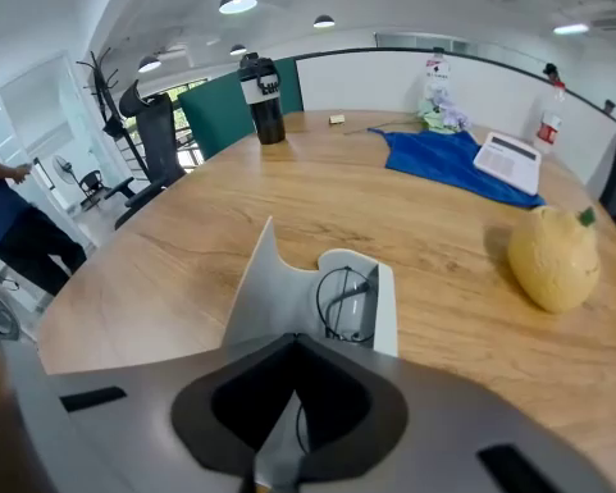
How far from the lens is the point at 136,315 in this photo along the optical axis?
0.509ft

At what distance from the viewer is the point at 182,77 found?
341.5cm

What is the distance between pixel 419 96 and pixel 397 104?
0.077 m

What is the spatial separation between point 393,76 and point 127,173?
3.240 m

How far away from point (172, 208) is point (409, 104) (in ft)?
2.433

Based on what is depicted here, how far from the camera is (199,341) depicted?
13.8 centimetres

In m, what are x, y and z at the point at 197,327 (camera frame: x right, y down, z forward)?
(-0.095, 0.071, 0.146)

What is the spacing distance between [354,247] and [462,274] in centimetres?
10.5

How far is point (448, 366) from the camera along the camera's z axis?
4.16 inches

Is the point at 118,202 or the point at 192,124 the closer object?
the point at 192,124

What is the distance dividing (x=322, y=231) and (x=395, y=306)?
0.358ft

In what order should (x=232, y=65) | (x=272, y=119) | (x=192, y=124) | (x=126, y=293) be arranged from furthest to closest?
1. (x=232, y=65)
2. (x=192, y=124)
3. (x=272, y=119)
4. (x=126, y=293)

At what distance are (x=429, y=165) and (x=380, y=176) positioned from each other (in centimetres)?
9.2

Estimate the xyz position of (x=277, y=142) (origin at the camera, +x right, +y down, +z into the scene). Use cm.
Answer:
(-7.4, -25.6, 43.7)

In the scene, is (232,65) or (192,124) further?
(232,65)

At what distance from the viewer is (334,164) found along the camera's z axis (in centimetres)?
31.3

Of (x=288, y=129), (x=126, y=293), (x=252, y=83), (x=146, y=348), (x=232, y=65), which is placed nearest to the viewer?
(x=146, y=348)

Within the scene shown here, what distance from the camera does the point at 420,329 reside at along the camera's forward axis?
127 millimetres

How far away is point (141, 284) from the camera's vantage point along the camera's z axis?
183 millimetres

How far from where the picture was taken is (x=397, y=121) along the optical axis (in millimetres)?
467

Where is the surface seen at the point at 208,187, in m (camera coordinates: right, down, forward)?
(-0.185, -0.110, 0.324)

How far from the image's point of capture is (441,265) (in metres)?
0.160

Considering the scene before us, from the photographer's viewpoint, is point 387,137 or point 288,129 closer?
point 387,137
